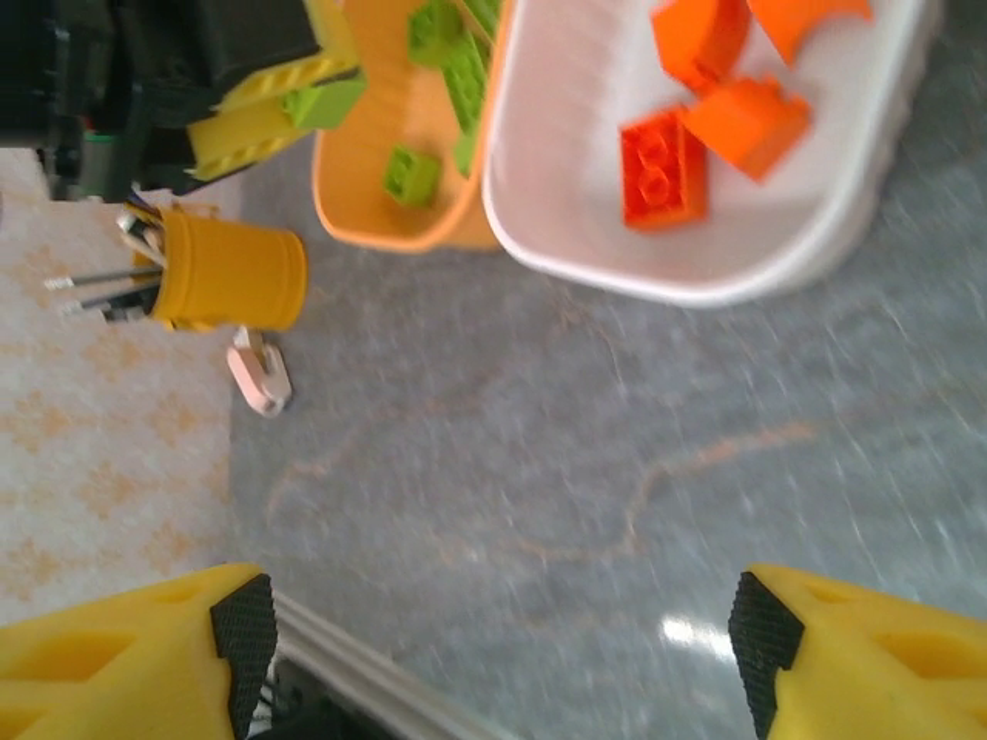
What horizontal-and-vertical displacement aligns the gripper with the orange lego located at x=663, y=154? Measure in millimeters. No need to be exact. right by 71 millimetres, then up by 40 millimetres
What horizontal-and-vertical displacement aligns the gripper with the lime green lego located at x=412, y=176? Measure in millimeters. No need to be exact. left by 57 millimetres, then up by 12 millimetres
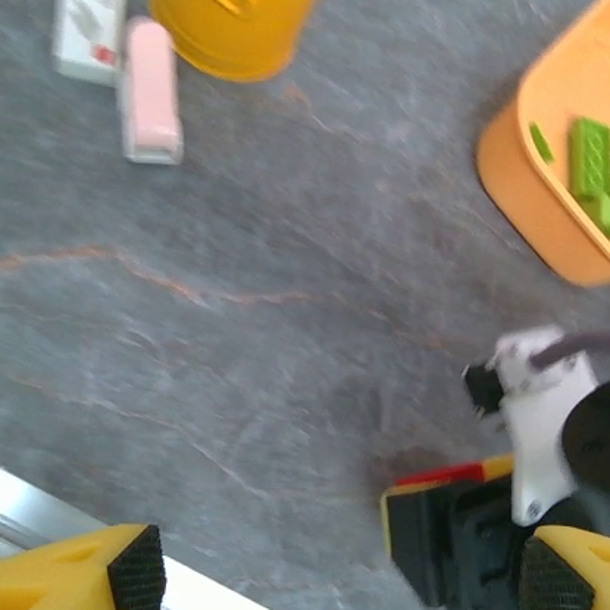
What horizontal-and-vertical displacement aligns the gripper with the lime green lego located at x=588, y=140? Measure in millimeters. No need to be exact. right by 185 millimetres, then up by 18 millimetres
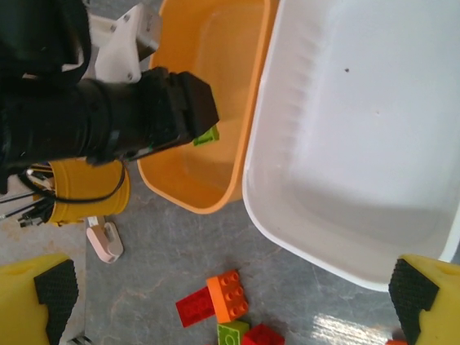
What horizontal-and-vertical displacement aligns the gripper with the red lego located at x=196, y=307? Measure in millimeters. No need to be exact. left by 42 millimetres, then down by 265 millimetres
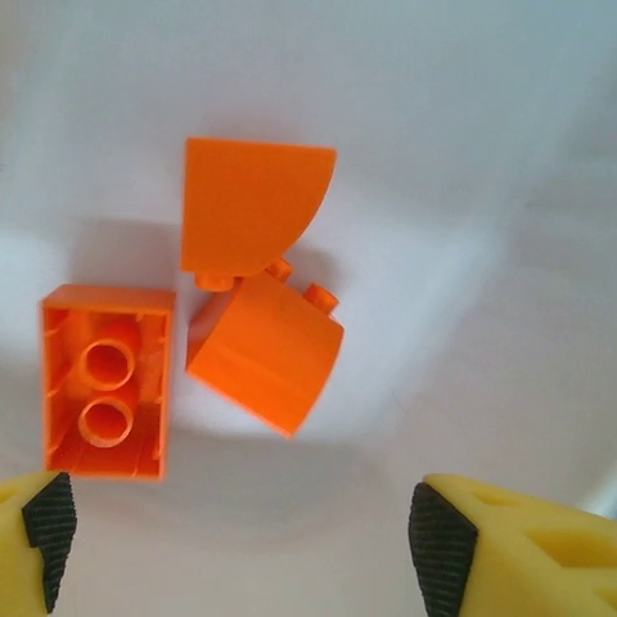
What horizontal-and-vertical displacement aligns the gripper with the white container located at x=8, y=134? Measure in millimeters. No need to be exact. left by 59 millimetres, then up by 57 millimetres
